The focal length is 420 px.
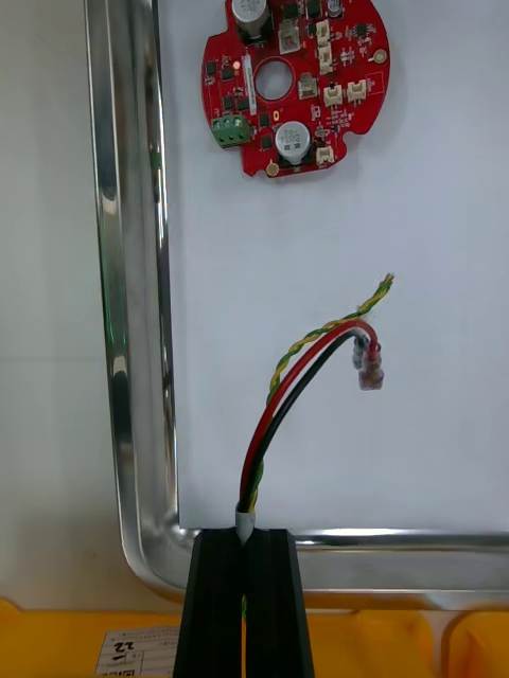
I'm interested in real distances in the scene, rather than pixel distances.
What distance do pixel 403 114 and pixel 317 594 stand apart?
0.822 ft

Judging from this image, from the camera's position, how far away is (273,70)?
203 millimetres

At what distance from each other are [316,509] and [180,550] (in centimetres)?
8.1

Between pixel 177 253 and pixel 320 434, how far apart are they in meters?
0.127

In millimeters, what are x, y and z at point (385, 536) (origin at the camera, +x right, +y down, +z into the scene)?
(81, 114, 240)

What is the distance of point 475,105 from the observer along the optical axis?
8.07 inches

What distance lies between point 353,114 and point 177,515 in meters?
0.234

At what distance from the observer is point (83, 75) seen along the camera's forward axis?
0.706 ft

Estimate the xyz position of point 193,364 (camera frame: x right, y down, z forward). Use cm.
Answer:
(-2.9, 1.5, 23.2)

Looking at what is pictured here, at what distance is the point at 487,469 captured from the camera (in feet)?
0.761

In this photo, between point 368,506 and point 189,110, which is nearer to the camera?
point 189,110

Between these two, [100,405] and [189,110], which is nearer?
[189,110]

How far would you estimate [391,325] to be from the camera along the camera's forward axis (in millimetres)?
223

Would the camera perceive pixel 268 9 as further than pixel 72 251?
No

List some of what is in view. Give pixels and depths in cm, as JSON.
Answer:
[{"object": "circuit board", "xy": [297, 79], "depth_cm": 19.9}]

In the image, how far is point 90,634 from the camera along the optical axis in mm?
242

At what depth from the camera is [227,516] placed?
244 mm

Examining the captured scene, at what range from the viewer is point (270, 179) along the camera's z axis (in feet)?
0.707
